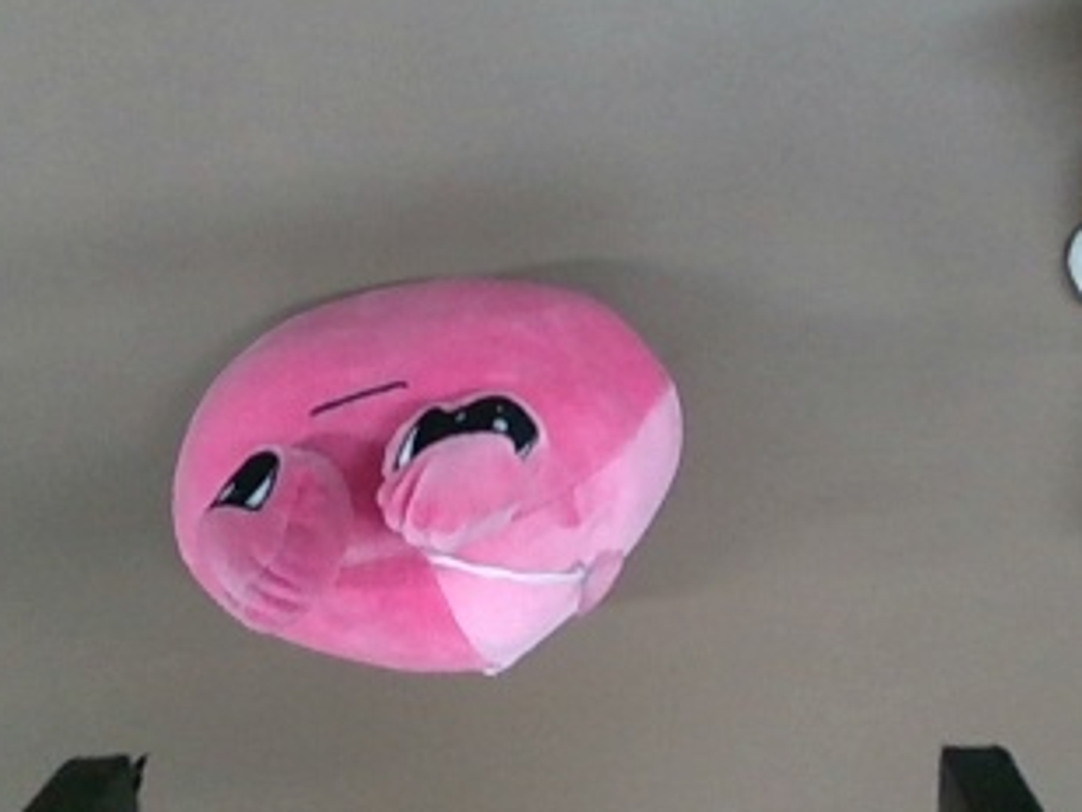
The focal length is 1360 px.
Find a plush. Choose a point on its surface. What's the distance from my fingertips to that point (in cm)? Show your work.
Where the fingertips would meet: pixel (542, 775), depth ≈ 16.4 cm
Plush: pixel (425, 470), depth ≈ 39.3 cm
Ahead = object depth - fingertip depth = 39.3 - 16.4 = 22.9 cm
Right of the fingertips ≈ -4.9 cm
Down from the fingertips ≈ -0.5 cm
Total distance = √(ahead² + right² + down²) = √(22.9² + (-4.9)² + (-0.5)²) = 23.4 cm
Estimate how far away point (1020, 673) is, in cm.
61.4
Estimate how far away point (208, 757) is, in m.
0.617
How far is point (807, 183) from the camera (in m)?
0.569
